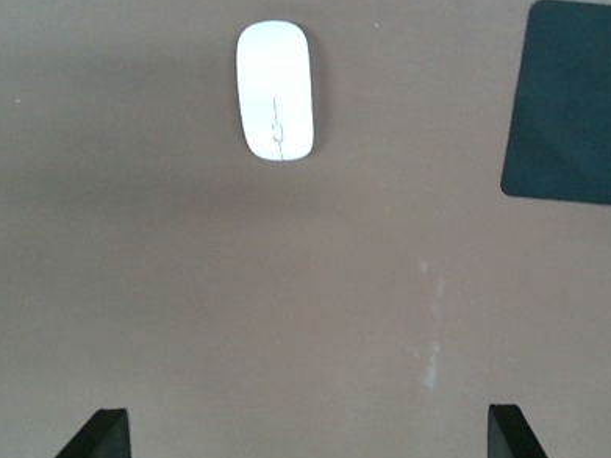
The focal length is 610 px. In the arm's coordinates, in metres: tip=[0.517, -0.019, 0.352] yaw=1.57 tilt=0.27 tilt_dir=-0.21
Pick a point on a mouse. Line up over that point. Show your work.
Mouse: pixel (274, 55)
Where the gripper would land: (362, 112)
Error right in the image ≈ -0.068 m
Error up in the image ≈ 0.049 m
Image right, in the arm's axes = (cos(yaw), sin(yaw)) = (cos(1.57), sin(1.57)) = (0.001, 1.000)
Image up, in the arm's axes = (-sin(yaw), cos(yaw)) = (-1.000, 0.001)
Move = error right · image right + error up · image up = -0.068 · (0.001, 1.000) + 0.049 · (-1.000, 0.001) = (-0.049, -0.068) m
Goal = tip + move = (0.517, -0.019) + (-0.049, -0.068) = (0.468, -0.087) m
Length of the move = √((-0.049)² + (-0.068)²) = 0.084 m
Lined up before the move (within 0.02 m)? 0.084 ≥ 0.02, so no
